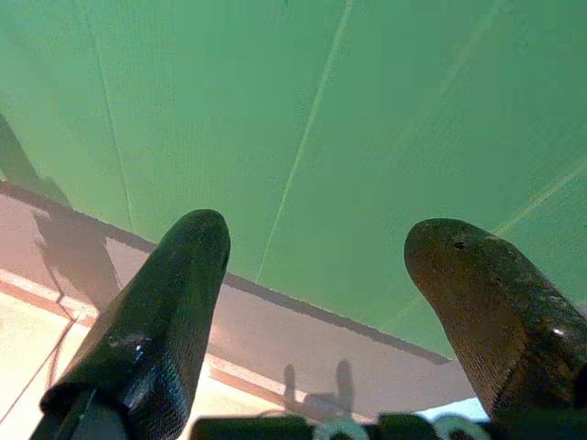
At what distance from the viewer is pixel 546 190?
6.29 inches

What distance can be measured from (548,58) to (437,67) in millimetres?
35

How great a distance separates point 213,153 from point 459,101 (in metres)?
0.128

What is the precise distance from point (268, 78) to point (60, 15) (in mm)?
105

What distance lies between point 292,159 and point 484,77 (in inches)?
3.70

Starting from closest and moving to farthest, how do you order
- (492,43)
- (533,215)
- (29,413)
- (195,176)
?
(492,43)
(533,215)
(195,176)
(29,413)

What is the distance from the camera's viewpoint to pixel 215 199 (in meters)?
0.236

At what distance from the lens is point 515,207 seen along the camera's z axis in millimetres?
171

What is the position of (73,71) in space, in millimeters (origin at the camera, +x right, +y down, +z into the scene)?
(-117, -76, 197)

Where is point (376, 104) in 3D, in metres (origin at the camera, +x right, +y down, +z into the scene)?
(0.036, -0.047, 0.156)

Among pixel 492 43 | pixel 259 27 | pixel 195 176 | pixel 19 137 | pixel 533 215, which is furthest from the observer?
pixel 19 137

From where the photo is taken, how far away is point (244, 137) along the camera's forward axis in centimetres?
19.2

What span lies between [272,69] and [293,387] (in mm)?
554

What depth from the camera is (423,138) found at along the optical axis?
0.160 meters

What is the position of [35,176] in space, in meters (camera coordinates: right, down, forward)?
(-0.207, -0.030, 0.295)

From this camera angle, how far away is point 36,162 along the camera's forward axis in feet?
0.909

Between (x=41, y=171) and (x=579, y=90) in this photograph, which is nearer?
(x=579, y=90)

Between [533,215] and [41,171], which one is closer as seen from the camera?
[533,215]

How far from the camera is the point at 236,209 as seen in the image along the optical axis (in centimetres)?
23.6

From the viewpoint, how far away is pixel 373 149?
172 mm

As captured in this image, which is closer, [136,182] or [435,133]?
[435,133]

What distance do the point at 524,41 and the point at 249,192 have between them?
0.150m

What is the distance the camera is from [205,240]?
8.2 centimetres
